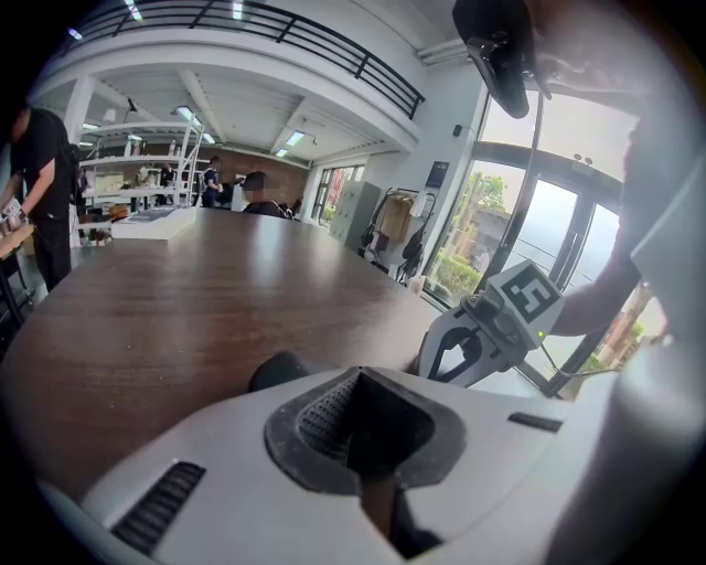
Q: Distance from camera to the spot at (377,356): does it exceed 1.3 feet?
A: Nope.
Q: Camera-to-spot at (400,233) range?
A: About 8.7 feet.
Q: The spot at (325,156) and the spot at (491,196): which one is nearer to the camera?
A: The spot at (491,196).
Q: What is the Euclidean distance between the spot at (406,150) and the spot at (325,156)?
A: About 11.1 feet.
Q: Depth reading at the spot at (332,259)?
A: About 1.7 feet.
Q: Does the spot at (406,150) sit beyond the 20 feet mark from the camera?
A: Nope.
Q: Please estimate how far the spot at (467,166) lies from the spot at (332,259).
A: About 9.5 feet.
